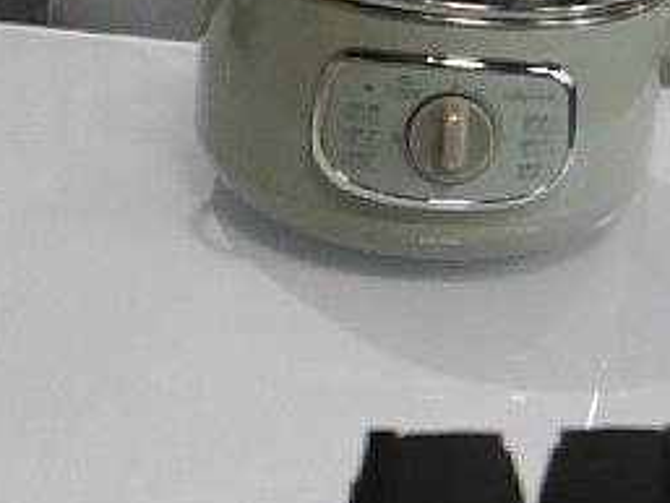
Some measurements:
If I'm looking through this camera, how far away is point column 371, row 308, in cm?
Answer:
60.7 centimeters
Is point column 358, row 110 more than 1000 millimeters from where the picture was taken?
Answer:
nope
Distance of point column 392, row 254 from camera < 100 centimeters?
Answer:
yep
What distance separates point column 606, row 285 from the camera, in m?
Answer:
0.638 meters
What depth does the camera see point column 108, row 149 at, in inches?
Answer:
29.0 inches
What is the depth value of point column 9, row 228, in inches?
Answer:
25.7 inches
